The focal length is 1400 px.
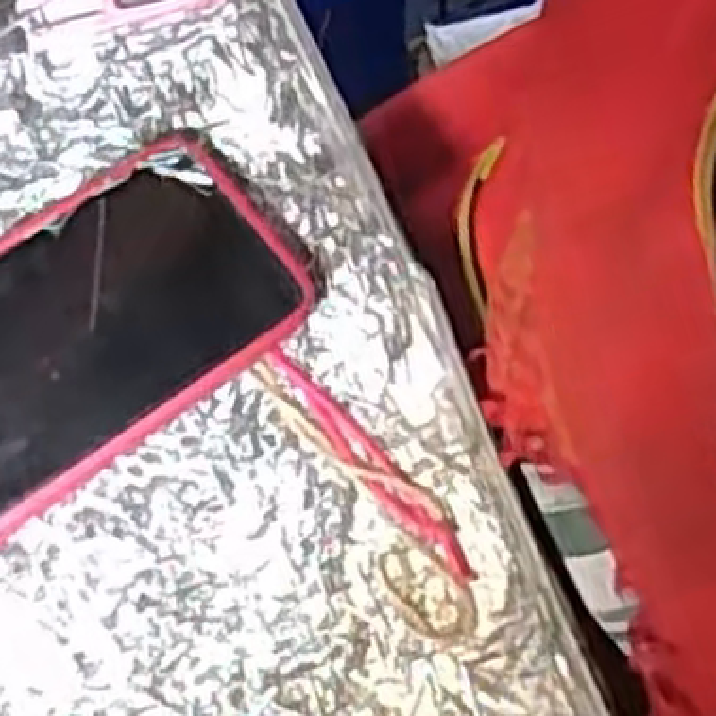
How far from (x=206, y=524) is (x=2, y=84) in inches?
6.34

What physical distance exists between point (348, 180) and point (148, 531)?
0.126m

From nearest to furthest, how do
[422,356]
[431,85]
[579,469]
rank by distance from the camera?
[579,469]
[422,356]
[431,85]

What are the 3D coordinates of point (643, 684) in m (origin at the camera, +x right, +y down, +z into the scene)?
(0.079, 0.089, 0.394)

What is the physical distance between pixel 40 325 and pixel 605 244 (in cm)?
17.5

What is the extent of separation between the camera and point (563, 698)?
410 millimetres

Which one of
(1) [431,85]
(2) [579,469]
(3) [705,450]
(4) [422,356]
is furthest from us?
(1) [431,85]

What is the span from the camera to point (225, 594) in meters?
0.414

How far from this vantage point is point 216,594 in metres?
0.414

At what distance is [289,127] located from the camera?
1.495 ft

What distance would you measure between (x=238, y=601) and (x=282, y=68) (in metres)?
0.173

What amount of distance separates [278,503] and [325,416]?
0.097 feet

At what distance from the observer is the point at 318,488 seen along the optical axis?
0.423 m

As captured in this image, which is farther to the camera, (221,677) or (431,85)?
(431,85)

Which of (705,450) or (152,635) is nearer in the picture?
(705,450)

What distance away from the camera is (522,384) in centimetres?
40.6

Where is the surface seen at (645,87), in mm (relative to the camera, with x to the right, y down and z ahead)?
(65, -61, 313)

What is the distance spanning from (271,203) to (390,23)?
2.252 feet

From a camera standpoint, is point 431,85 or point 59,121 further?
point 431,85

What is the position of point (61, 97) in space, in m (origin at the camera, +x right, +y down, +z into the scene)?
(-0.098, -0.086, 0.455)

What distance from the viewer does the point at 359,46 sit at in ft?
3.599

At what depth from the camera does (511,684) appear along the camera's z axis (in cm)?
41.0

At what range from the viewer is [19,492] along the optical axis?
0.397 meters
